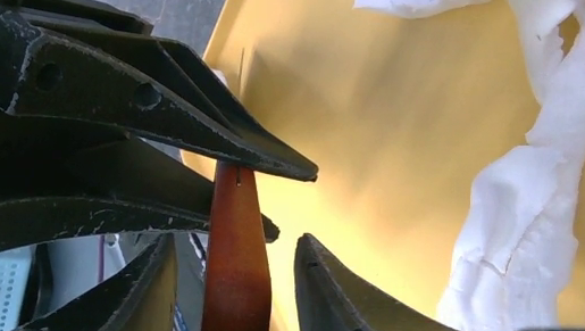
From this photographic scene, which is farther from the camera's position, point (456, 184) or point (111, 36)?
point (456, 184)

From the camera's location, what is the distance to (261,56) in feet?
1.012

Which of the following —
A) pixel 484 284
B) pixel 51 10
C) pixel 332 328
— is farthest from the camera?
pixel 484 284

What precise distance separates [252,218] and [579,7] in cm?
11.2

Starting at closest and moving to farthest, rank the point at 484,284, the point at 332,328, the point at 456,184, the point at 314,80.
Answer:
1. the point at 332,328
2. the point at 484,284
3. the point at 456,184
4. the point at 314,80

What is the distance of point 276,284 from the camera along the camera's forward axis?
27.9 cm

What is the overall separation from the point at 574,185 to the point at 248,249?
102 millimetres

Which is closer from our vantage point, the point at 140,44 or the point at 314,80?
the point at 140,44

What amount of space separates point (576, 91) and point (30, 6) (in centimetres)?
16.1

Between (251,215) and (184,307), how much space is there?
0.264 meters

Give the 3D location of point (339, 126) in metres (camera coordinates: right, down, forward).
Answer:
(0.022, -0.019, 0.249)

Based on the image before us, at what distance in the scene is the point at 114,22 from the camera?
0.178 metres

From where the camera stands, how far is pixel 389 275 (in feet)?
0.709

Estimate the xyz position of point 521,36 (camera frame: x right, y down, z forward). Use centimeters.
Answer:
(6.8, -3.8, 15.6)

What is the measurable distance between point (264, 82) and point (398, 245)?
139 millimetres

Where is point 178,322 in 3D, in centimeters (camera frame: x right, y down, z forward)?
(-8.9, 12.2, 37.1)

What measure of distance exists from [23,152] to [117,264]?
384 mm

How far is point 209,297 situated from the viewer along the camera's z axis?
10.6cm

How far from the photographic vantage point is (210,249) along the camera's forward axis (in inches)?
4.68

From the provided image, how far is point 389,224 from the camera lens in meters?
0.219

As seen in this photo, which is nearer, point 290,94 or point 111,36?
point 111,36

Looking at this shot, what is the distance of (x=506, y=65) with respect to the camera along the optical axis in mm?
183

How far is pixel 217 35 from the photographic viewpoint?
1.112ft
